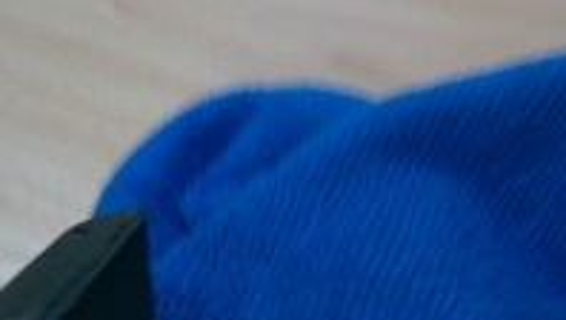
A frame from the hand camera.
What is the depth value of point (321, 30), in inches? In camera coordinates, point (321, 30) has a depth of 8.5 in.
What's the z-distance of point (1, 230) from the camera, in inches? Measured from the camera, point (1, 230) is 7.1 in away.
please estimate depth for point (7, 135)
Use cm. The range from the camera to point (7, 135) is 20.4 cm.
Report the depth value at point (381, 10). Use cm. From where the picture was taken, point (381, 10) is about 21.8 cm away.
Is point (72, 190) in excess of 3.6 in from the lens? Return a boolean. True
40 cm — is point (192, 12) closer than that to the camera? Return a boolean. True
